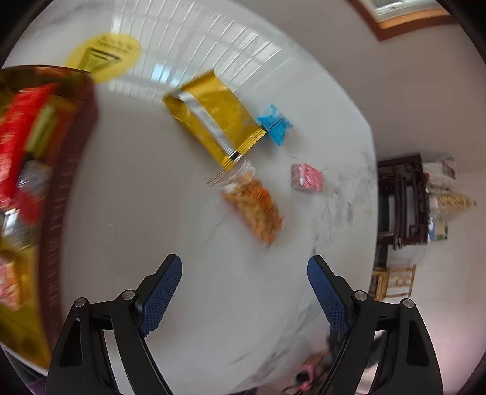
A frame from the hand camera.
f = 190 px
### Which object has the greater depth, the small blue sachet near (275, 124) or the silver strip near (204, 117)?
The small blue sachet.

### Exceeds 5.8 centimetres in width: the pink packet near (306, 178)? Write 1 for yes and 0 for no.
0

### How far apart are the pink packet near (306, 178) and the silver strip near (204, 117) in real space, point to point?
14.5 centimetres.

